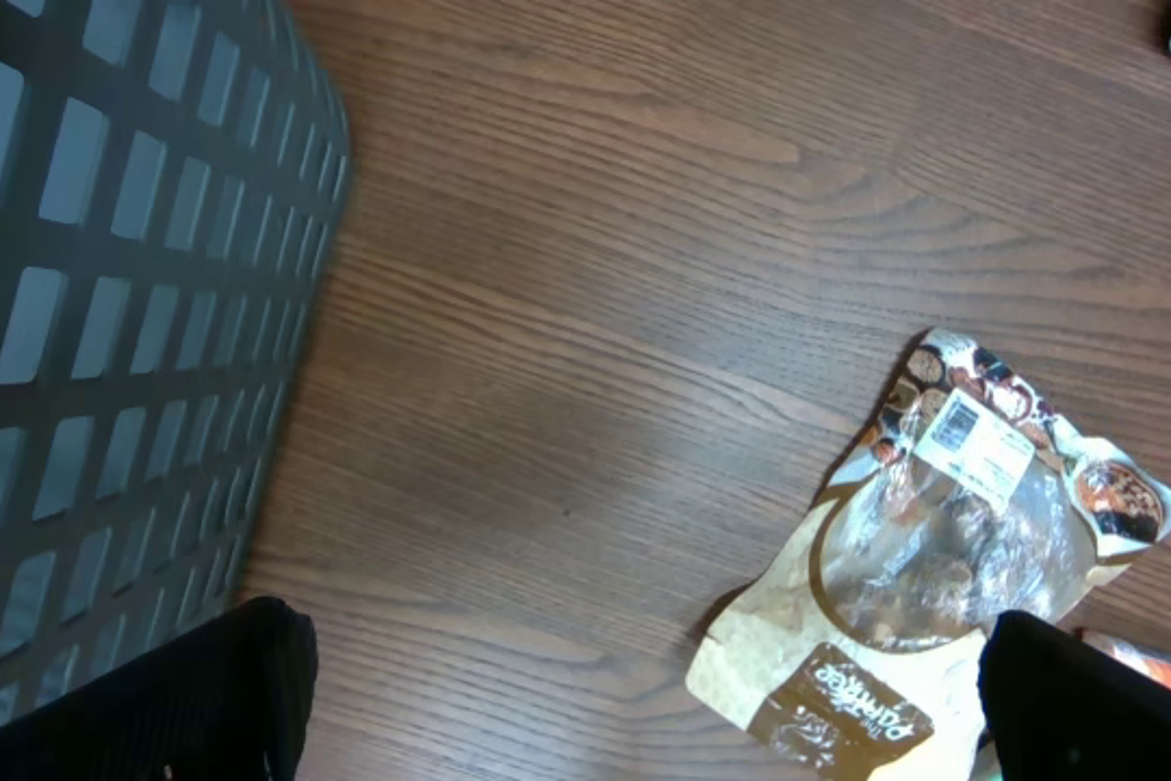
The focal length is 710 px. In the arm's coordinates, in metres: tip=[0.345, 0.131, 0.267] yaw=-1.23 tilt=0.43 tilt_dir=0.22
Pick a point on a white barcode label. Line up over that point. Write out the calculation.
White barcode label: at (974, 447)
Going straight down, the gripper lands at: (611, 441)
Gap right in the picture ~ 0.179 m
Gap up in the picture ~ 0.001 m
Picture right, in the arm's axes = (cos(yaw), sin(yaw)) = (cos(-1.23), sin(-1.23)) = (0.334, -0.942)
Picture up, in the arm's axes = (-sin(yaw), cos(yaw)) = (0.942, 0.334)
Move = gap right * picture right + gap up * picture up = 0.179 * (0.334, -0.942) + 0.001 * (0.942, 0.334) = (0.061, -0.168) m
Target = tip + move = (0.345, 0.131) + (0.061, -0.168) = (0.406, -0.037) m
Distance to move = sqrt(0.061**2 + (-0.168)**2) = 0.179 m
Lined up before the move (within 0.02 m)? 0.179 >= 0.02, so no
